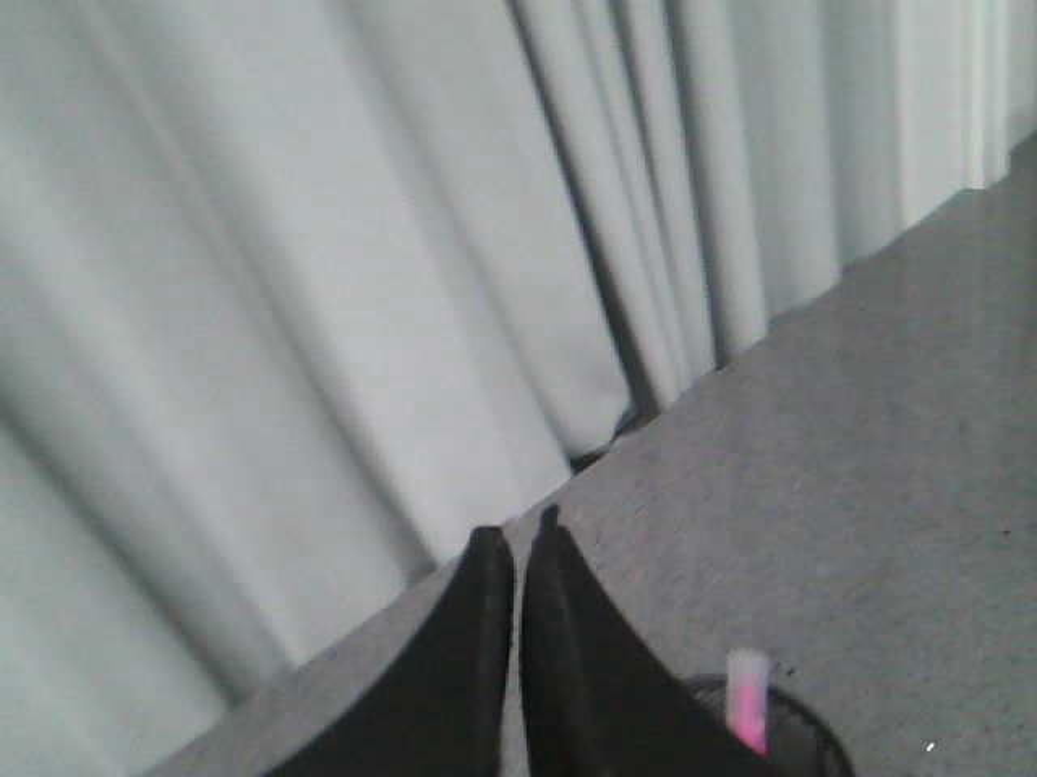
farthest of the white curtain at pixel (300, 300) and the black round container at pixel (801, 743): white curtain
